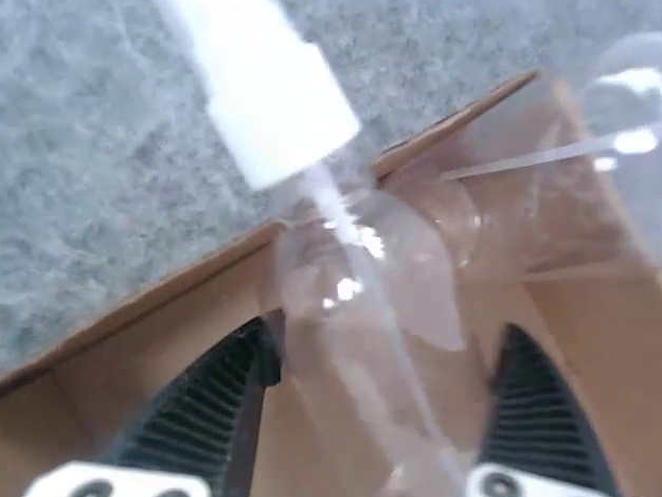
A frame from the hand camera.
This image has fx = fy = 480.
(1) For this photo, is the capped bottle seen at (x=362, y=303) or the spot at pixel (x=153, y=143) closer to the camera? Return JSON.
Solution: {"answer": "capped bottle seen at (x=362, y=303)"}
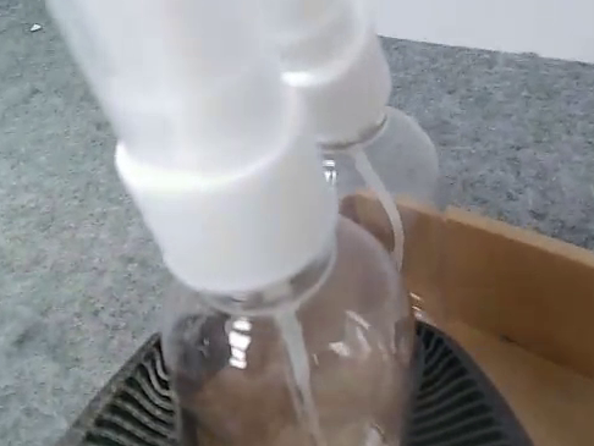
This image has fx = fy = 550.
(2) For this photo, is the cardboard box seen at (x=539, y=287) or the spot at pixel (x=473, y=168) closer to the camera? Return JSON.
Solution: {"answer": "cardboard box seen at (x=539, y=287)"}
